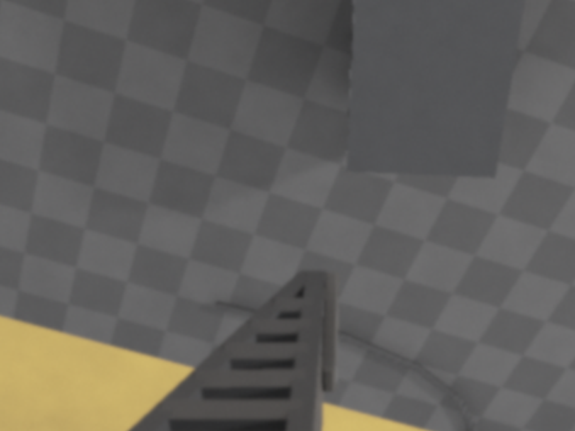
- depth of the spot at pixel (17, 22) (centimeters): 26.0
- camera depth of the spot at pixel (390, 328) (centimeters): 32.6
- nearer to lens (the spot at pixel (90, 155) / the spot at pixel (477, 414)): spot at pixel (90, 155)
- the spot at pixel (285, 141) depth (centimeters): 27.8
